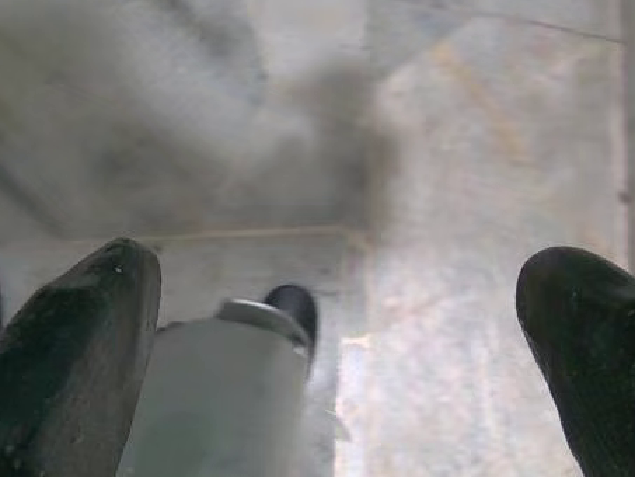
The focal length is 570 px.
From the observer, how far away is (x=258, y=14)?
2.136 feet

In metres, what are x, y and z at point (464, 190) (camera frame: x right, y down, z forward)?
(0.164, -0.054, 0.653)

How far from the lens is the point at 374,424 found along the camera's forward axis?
639mm

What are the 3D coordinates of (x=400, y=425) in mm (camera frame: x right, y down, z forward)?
(90, 206, 639)

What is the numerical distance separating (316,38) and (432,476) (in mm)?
506

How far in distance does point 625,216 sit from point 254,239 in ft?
1.366

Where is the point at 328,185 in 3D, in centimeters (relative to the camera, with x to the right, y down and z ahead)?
(1.2, -5.9, 64.6)

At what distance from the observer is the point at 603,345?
77 millimetres

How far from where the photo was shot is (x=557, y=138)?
2.164 ft

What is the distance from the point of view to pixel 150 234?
2.081ft

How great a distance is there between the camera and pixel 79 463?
6.5 cm

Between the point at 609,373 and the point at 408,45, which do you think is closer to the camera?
the point at 609,373

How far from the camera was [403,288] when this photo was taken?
0.645 meters

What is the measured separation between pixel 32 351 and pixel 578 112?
700mm

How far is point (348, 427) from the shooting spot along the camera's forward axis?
25.10 inches

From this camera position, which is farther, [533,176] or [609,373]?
[533,176]

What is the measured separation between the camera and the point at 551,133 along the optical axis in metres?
0.660

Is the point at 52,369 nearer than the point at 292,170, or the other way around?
the point at 52,369

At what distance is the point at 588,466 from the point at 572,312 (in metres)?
0.021

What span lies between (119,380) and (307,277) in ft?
1.846

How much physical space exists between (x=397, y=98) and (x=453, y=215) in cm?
14.6
